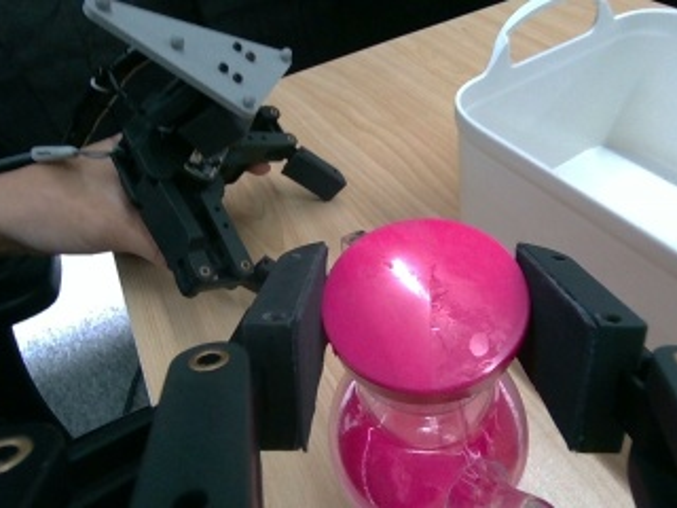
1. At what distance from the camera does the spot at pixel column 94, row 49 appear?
around 1008 millimeters
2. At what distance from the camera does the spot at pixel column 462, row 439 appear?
around 96 millimeters
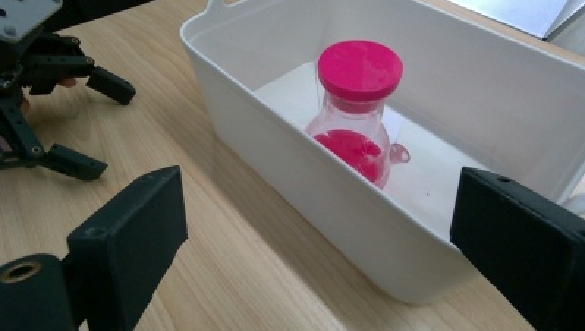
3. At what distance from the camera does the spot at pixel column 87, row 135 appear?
around 295 millimeters
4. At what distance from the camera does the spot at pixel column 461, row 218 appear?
around 94 millimeters
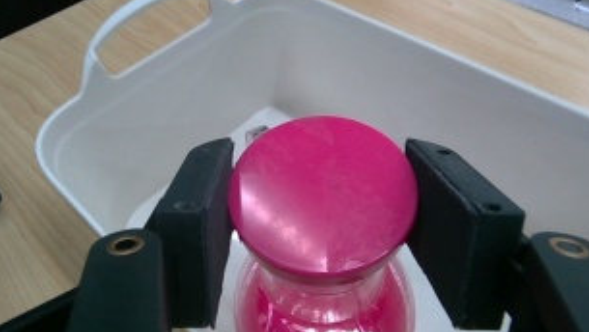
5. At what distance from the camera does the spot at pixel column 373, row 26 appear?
around 231 millimeters
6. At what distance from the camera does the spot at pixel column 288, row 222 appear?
around 77 millimeters
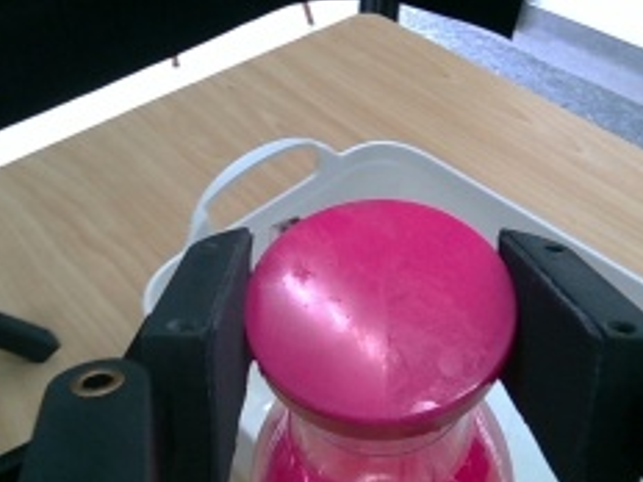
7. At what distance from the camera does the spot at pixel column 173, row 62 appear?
around 1407 millimeters
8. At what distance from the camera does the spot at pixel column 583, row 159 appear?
around 481 millimeters
